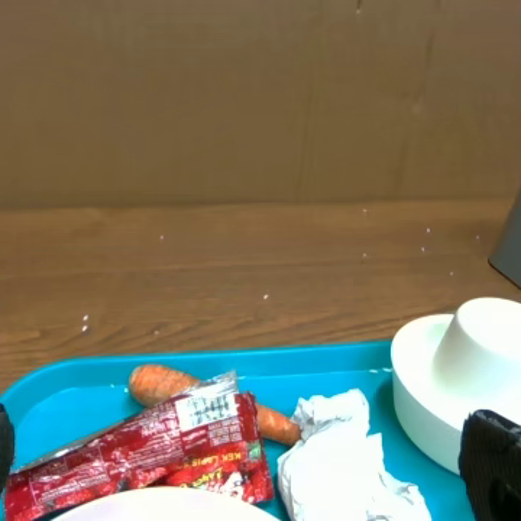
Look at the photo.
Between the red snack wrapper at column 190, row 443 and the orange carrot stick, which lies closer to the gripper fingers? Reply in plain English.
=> That's the red snack wrapper.
